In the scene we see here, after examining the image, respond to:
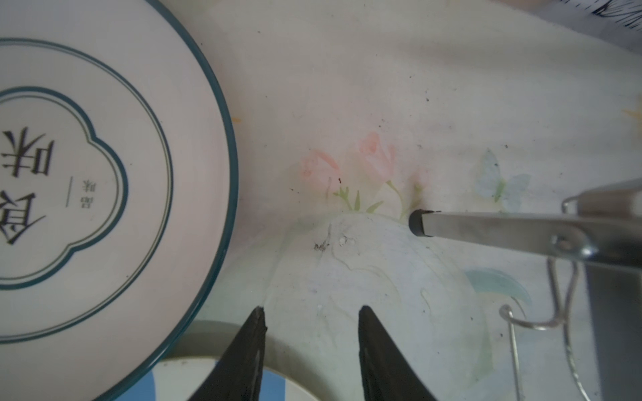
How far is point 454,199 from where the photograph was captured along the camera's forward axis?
15.9 centimetres

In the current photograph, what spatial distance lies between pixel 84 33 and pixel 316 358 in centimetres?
21.0

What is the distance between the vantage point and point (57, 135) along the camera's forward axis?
0.115 m

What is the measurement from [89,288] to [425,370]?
201mm

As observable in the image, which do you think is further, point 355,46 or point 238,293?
point 355,46

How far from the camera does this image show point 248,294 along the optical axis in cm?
13.2

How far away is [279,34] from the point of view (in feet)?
0.473

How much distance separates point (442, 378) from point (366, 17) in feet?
0.775

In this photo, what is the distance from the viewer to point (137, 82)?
0.121 m

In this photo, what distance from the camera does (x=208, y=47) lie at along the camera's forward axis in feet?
0.446

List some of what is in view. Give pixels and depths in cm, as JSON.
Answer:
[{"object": "rack leg", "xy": [487, 229], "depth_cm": 9.2}]

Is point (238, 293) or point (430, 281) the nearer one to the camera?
point (238, 293)

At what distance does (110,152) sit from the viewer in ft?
0.392

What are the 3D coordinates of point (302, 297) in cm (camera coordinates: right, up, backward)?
(-0.7, -5.9, -13.7)

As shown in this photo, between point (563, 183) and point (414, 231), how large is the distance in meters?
0.137

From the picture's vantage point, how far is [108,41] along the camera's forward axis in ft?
0.385

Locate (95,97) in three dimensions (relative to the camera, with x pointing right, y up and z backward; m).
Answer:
(-0.116, 0.048, -0.119)

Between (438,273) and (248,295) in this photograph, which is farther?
(438,273)
